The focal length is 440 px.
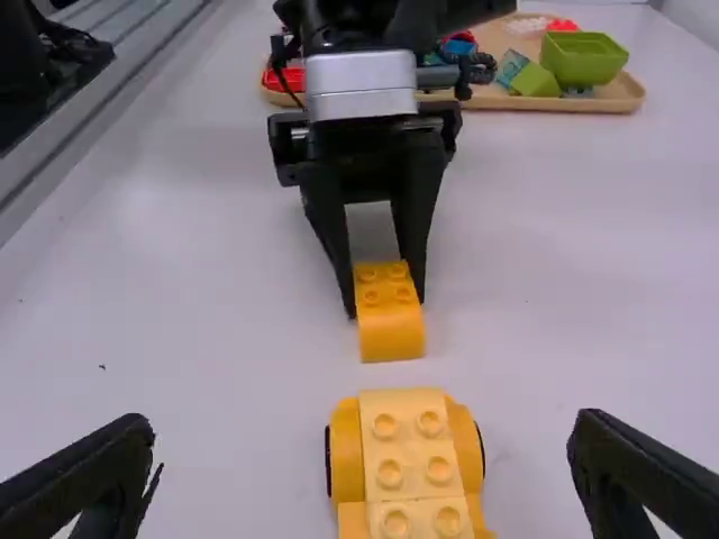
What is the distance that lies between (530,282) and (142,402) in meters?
0.219

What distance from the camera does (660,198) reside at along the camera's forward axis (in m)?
0.326

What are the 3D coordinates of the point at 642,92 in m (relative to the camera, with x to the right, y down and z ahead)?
(0.277, -0.180, 0.430)

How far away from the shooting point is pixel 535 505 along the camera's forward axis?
0.175m

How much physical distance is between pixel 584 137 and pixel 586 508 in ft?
1.235

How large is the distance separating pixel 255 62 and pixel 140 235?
0.988 ft

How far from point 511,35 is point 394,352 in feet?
1.697

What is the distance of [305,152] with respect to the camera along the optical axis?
0.230 meters

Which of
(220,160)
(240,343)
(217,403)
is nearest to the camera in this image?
(217,403)

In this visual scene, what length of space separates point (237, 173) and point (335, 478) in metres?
0.253

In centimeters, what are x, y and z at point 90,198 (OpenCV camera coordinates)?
(-19.4, -5.5, 31.4)

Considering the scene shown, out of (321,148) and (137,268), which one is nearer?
(321,148)

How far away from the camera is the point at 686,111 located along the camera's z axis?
42.9 cm

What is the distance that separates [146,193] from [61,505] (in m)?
0.290

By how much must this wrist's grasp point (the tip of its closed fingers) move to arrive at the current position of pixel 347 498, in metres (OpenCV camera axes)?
(-0.005, 0.044, 0.059)

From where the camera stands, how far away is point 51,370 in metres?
0.216

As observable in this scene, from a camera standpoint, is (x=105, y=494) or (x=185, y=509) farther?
(x=185, y=509)

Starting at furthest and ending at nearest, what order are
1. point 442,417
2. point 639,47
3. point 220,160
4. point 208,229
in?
1. point 639,47
2. point 220,160
3. point 208,229
4. point 442,417

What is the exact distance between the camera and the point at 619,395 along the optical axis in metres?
0.211

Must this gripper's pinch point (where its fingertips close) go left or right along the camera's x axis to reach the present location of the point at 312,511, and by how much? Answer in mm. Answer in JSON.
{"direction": "left", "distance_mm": 20}

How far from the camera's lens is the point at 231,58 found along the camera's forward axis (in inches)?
19.82

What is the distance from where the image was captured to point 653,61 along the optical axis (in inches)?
20.66

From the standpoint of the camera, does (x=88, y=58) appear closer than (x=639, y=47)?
Yes

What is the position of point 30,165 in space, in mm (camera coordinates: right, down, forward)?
(-230, -76, 304)

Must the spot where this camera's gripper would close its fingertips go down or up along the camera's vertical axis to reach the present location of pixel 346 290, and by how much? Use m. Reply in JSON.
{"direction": "up", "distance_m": 0.027}

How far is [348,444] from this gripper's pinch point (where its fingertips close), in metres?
0.068

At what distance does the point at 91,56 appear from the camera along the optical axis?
0.365m
